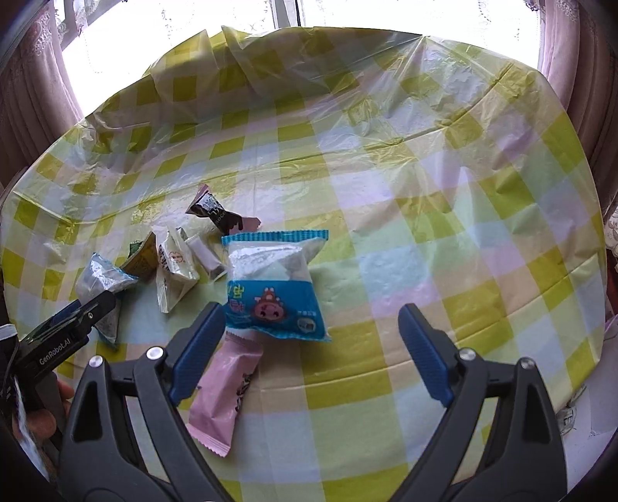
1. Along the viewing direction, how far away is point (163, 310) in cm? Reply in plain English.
It's about 17.2 cm away.
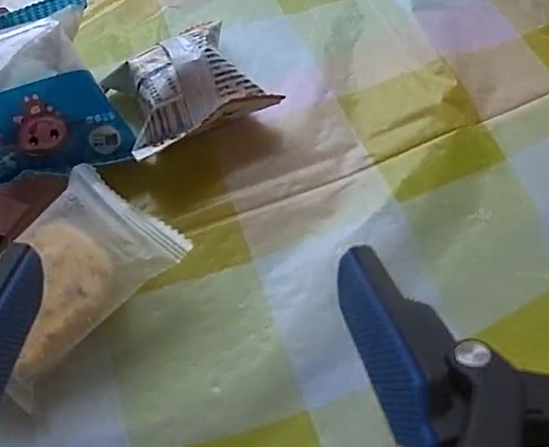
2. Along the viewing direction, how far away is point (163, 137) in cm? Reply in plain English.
It's about 17.7 cm away.
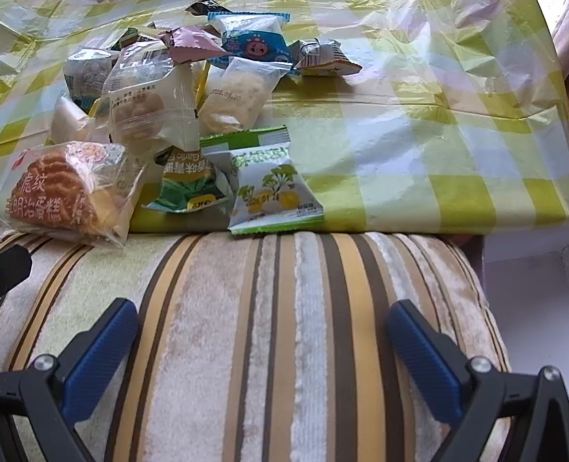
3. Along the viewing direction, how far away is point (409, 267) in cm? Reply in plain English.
It's about 13.9 cm away.
